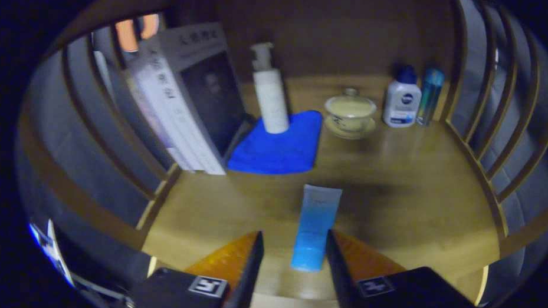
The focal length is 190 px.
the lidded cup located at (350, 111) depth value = 10.2in.
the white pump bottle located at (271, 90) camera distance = 11.4in.
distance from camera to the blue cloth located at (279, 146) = 11.7in.
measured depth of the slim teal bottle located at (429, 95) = 9.3in.
